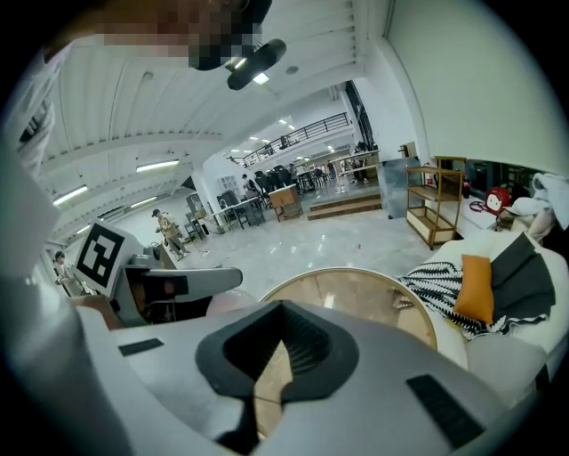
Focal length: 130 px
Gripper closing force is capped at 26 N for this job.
(1) 3 metres — is pixel (298, 167) closer than that to the camera?
Solution: No.
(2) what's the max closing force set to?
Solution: The closing force is capped at 26 N.
(3) the depth at the table located at (356, 289)? I need it in m. Tell me briefly.
Solution: The depth of the table located at (356, 289) is 0.48 metres.
(4) I'd like the distance from the camera to pixel (377, 251). I need it in m. Tell me briefly.
Solution: The camera depth at pixel (377, 251) is 1.14 metres.
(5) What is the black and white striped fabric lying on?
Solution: the white sofa
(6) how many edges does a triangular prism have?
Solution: 9 edges
(7) Need depth of pixel (366, 283) from the camera. I need it in m. Use a full sentence.
Solution: Relative to the camera, pixel (366, 283) sits at a depth of 0.46 metres.
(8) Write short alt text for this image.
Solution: Fisheye view from a gripper in a large white open-plan workspace with a round table and a sofa.
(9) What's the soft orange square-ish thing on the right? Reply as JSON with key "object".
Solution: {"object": "pillow"}
